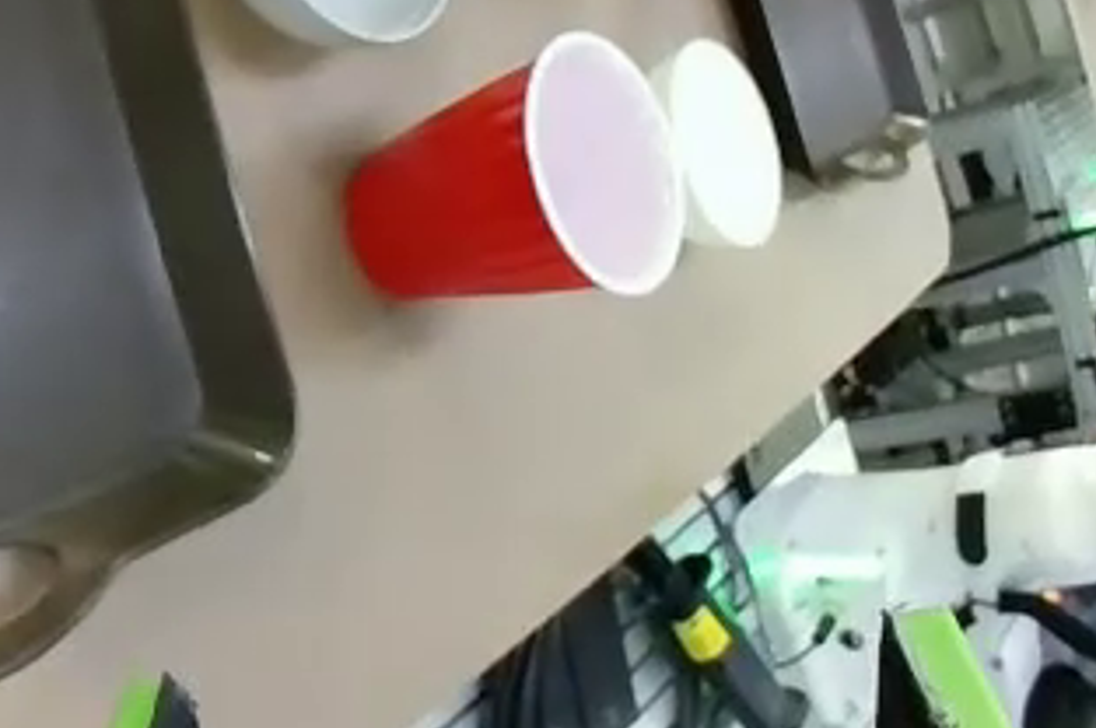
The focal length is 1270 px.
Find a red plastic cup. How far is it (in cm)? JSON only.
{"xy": [537, 187], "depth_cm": 44.5}
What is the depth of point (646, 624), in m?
0.838
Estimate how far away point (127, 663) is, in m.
0.392
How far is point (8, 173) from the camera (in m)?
0.387
